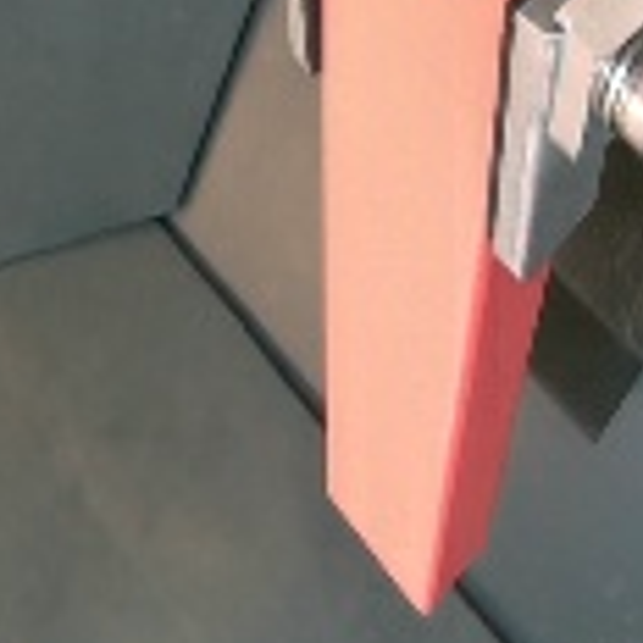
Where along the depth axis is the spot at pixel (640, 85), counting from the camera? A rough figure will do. Looks like 10 centimetres.
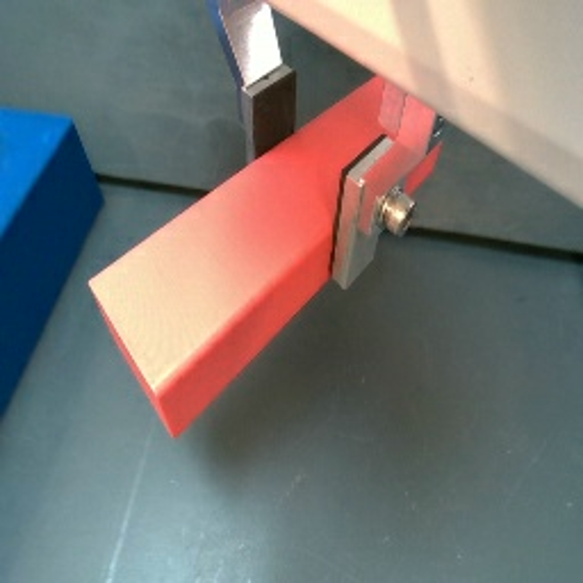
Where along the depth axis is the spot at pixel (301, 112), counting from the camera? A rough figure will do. Looks like 23 centimetres.
